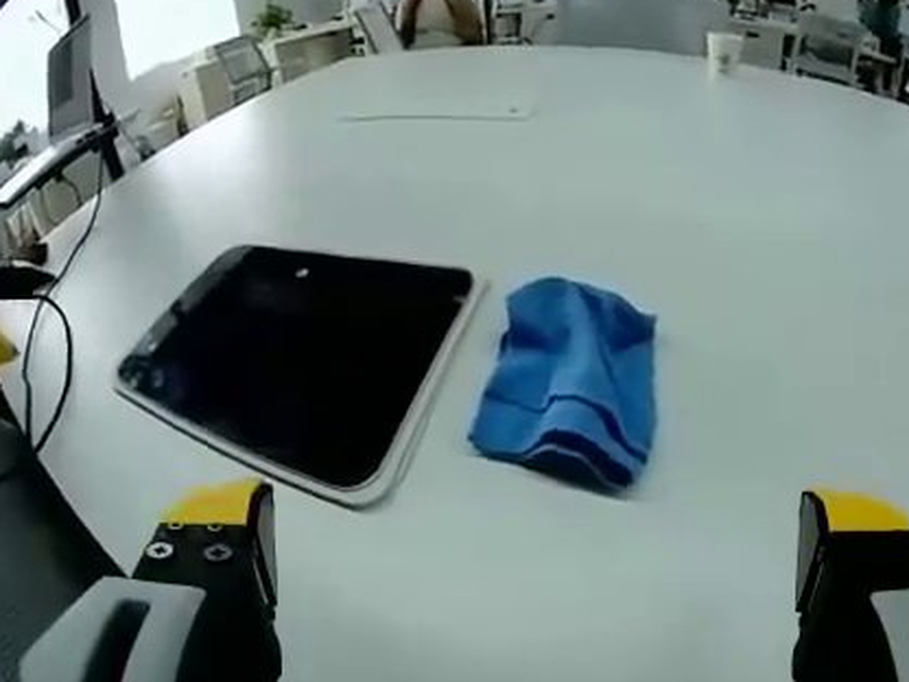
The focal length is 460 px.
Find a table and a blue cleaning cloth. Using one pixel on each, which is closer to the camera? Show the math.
Table: at (772, 241), depth ≈ 30.4 cm
Blue cleaning cloth: at (567, 379), depth ≈ 19.4 cm
Depths: 19.4 < 30.4
Answer: blue cleaning cloth
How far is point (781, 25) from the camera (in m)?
2.356
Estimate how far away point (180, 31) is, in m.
2.780
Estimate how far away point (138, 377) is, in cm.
22.3
